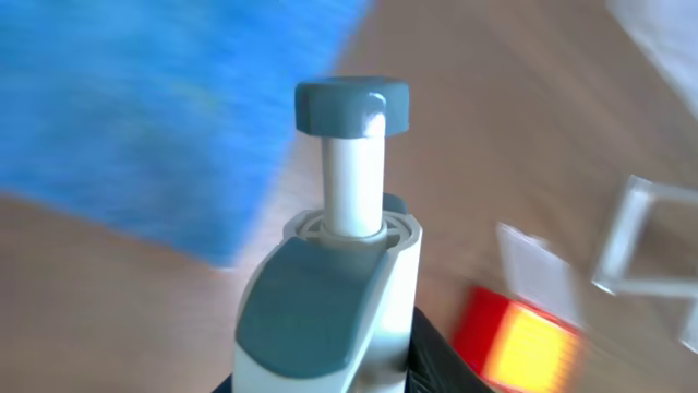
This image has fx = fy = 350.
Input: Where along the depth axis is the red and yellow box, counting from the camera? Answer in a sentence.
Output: It's roughly 35.3 centimeters from the lens.
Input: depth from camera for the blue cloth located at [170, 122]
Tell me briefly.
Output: Roughly 26.5 centimeters from the viewpoint.
